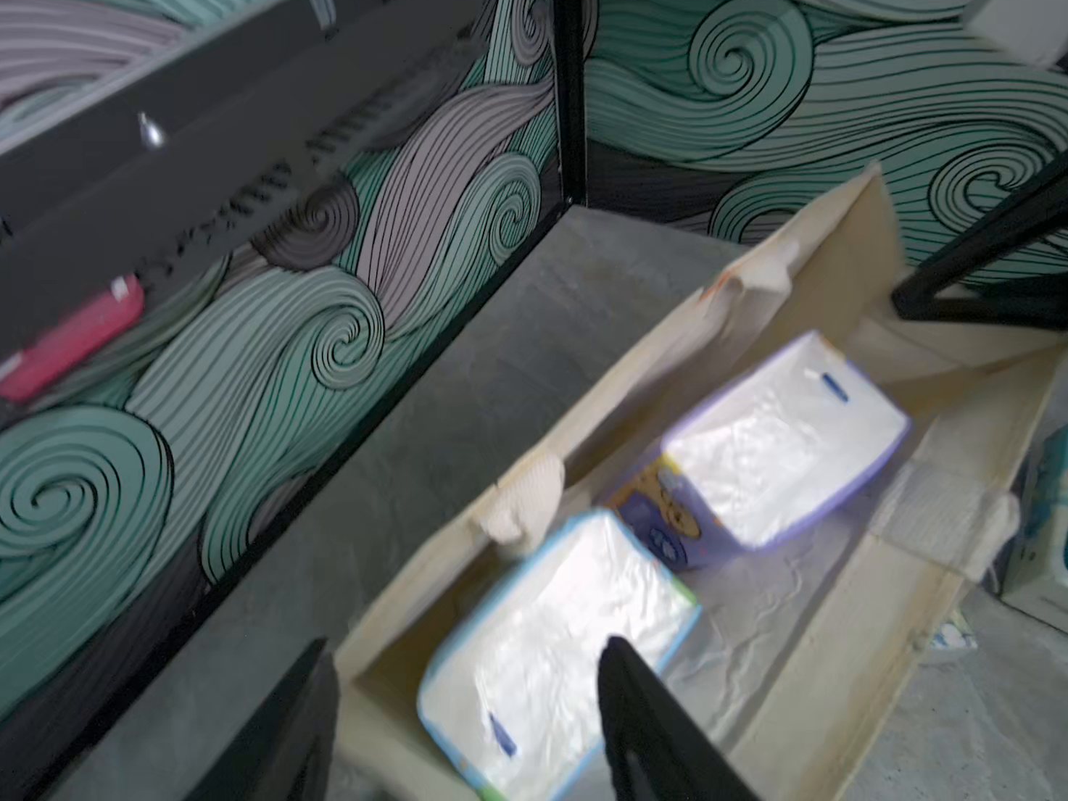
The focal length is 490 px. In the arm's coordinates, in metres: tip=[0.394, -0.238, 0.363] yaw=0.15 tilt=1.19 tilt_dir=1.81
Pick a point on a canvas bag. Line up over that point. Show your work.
Canvas bag: at (966, 376)
Where the gripper would land: (524, 719)
Gap right in the picture ≈ 0.208 m
Gap up in the picture ≈ 0.117 m
Picture right, in the arm's axes = (cos(yaw), sin(yaw)) = (cos(0.15), sin(0.15)) = (0.989, 0.149)
Picture up, in the arm's axes = (-sin(yaw), cos(yaw)) = (-0.149, 0.989)
Move = gap right × picture right + gap up × picture up = 0.208 × (0.989, 0.149) + 0.117 × (-0.149, 0.989) = (0.188, 0.147) m
Goal = tip + move = (0.394, -0.238) + (0.188, 0.147) = (0.582, -0.091) m
Length of the move = √(0.188² + 0.147²) = 0.239 m
Lined up already (within 0.02 m)? 0.239 ≥ 0.02, so no
